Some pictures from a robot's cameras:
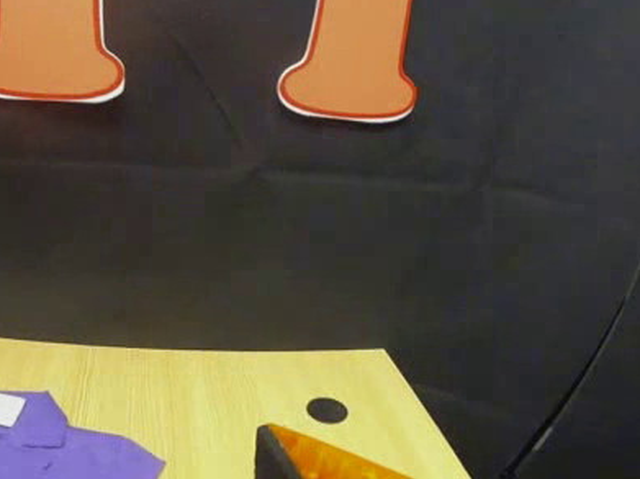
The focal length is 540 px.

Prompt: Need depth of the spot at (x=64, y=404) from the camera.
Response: about 52.9 cm

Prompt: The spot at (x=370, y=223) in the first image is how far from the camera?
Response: about 64.8 cm

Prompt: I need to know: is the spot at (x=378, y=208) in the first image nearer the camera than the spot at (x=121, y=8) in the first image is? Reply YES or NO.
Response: NO

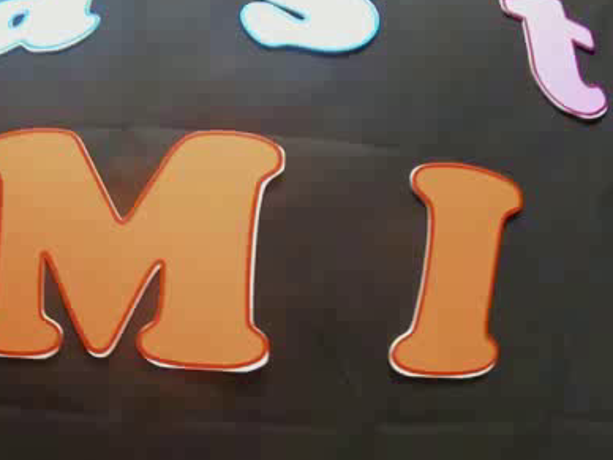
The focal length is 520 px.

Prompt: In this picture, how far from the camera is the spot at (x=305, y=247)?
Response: about 56.7 cm

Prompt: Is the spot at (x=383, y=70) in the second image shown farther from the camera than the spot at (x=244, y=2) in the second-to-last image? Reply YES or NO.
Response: YES

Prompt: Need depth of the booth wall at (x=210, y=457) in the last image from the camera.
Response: about 55.1 cm

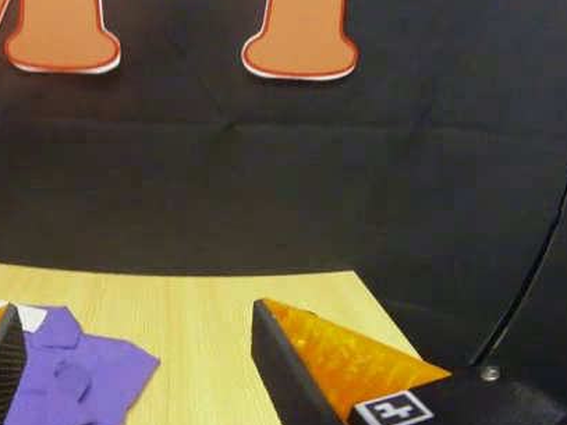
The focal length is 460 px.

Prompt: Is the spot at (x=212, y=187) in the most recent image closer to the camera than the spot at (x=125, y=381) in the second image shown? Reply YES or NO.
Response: NO

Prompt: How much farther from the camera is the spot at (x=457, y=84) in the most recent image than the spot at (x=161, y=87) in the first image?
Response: 16.2 cm

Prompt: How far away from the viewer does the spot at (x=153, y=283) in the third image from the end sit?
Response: about 61.3 cm

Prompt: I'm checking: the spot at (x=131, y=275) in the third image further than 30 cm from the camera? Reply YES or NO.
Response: YES

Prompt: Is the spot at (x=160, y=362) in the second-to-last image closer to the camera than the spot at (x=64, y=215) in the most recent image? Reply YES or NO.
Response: YES

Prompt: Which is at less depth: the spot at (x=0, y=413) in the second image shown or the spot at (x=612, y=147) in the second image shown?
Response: the spot at (x=0, y=413) in the second image shown

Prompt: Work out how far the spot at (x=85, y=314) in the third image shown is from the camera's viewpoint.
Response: about 59.0 cm

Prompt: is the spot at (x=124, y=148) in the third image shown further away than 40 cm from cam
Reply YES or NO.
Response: YES

